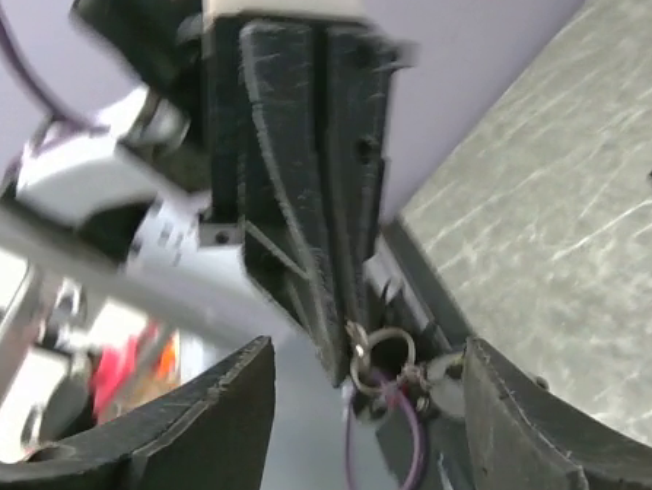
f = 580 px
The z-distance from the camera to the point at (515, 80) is 81.4 centimetres.
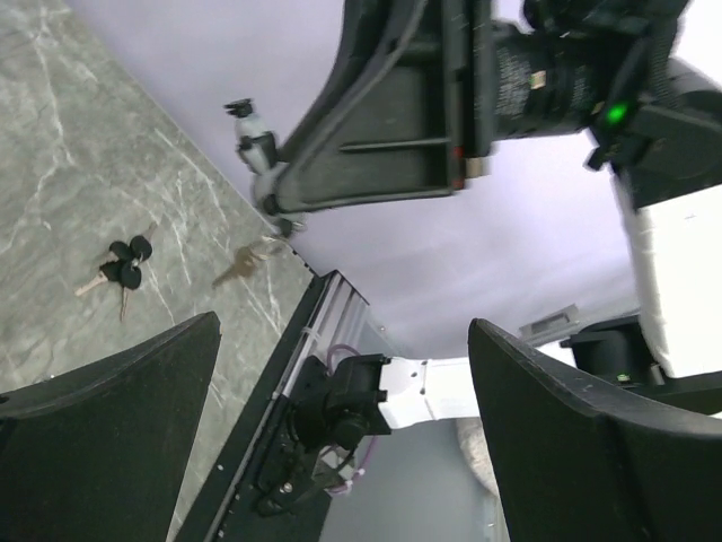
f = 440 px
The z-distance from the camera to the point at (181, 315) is 50.2 centimetres.
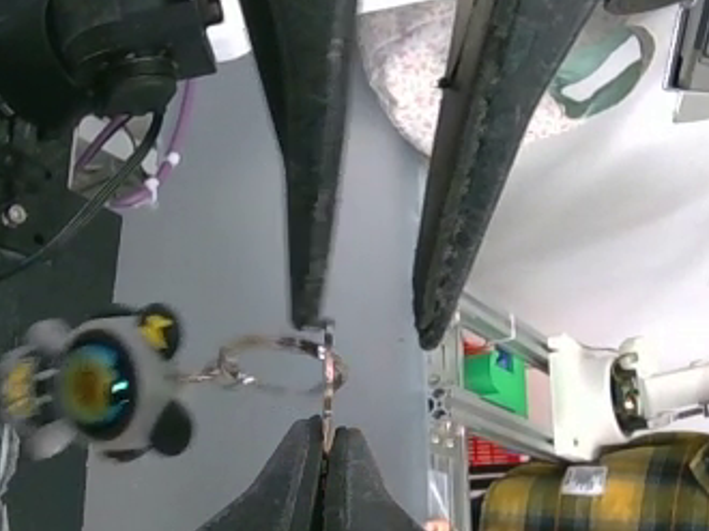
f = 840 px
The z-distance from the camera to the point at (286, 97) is 12.0 centimetres.
